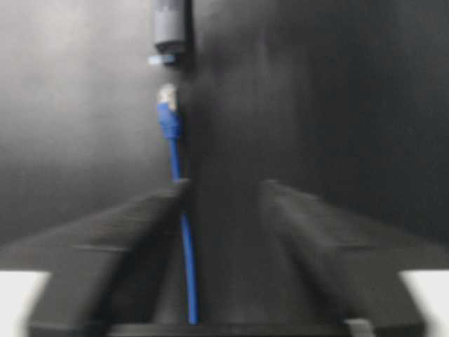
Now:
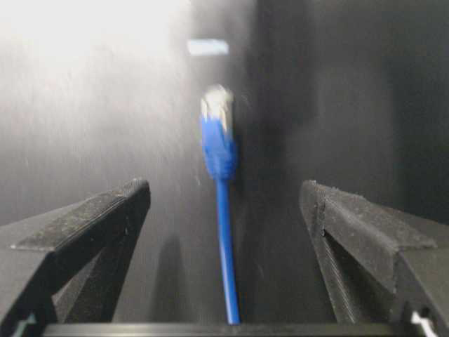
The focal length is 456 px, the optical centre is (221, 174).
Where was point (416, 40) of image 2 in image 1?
[292, 46]
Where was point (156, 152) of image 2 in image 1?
[131, 127]
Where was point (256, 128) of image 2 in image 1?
[193, 108]
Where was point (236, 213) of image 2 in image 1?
[183, 162]
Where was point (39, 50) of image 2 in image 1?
[51, 67]
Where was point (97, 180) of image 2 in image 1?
[95, 148]
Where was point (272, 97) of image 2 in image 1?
[202, 88]
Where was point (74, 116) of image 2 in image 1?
[77, 109]
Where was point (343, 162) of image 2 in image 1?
[248, 126]
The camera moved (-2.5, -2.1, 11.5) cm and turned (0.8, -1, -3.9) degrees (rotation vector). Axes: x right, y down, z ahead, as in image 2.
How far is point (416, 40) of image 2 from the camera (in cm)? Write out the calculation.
In image 1: (292, 46)
Lens distortion: small
With the camera's turn undone = (292, 46) rotated by (-0.8, 1, 3.9) degrees = (308, 58)
Shift in x = 308 - 416 = -108 px
Pixels from centre = 308 - 221 = 87 px
Depth = (focal length · move right - pixels from centre · move ahead) / shift = (456 · (-2.5) - 87 · 11.5) / (-108) = (-1140 - 1000.5) / (-108) = -2140.5 / (-108) = 19.8 cm
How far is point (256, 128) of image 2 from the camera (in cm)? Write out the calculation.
In image 1: (193, 108)
Lens distortion: small
With the camera's turn undone = (193, 108) rotated by (-0.8, 1, 3.9) degrees = (205, 113)
Shift in x = 205 - 256 = -51 px
Pixels from centre = 205 - 221 = -16 px
Depth = (focal length · move right - pixels from centre · move ahead) / shift = (456 · (-2.5) - (-16) · 11.5) / (-51) = (-1140 - (-184)) / (-51) = -956 / (-51) = 18.7 cm
